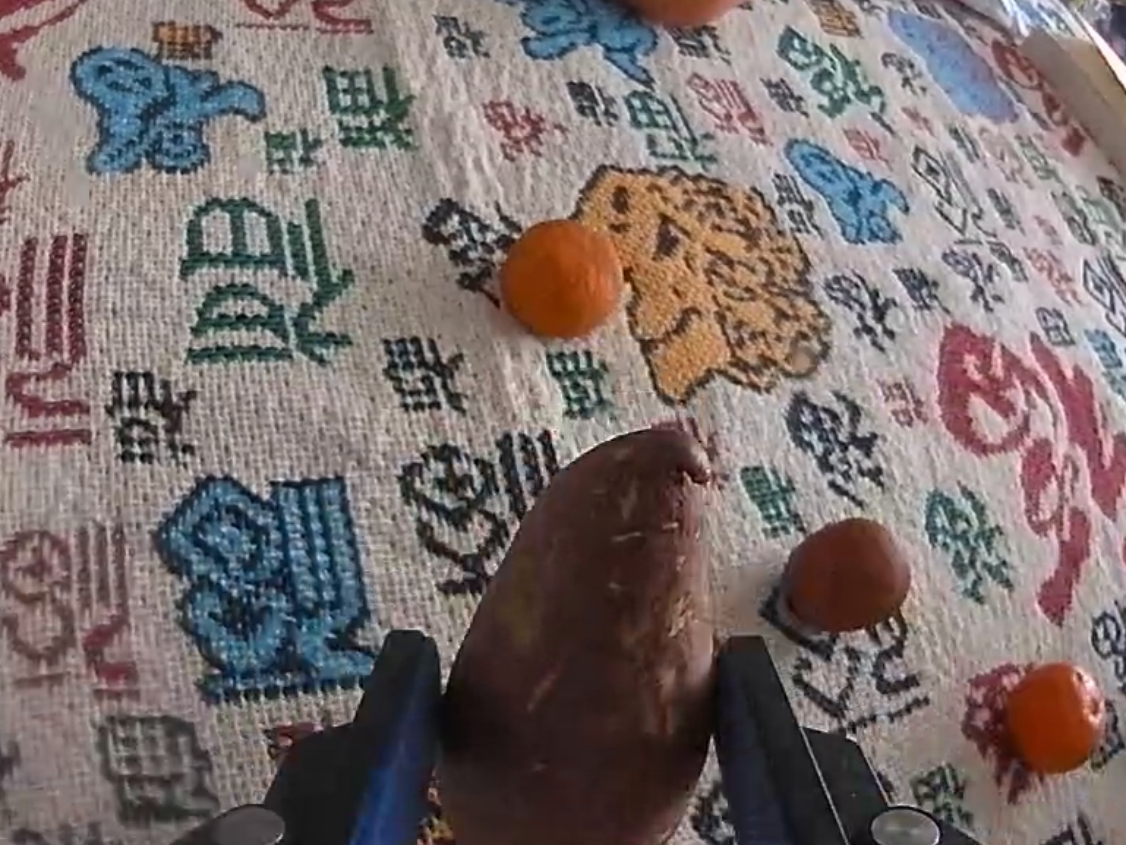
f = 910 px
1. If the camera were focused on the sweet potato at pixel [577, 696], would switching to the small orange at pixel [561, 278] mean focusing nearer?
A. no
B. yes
A.
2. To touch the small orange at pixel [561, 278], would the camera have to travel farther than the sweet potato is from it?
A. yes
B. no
A.
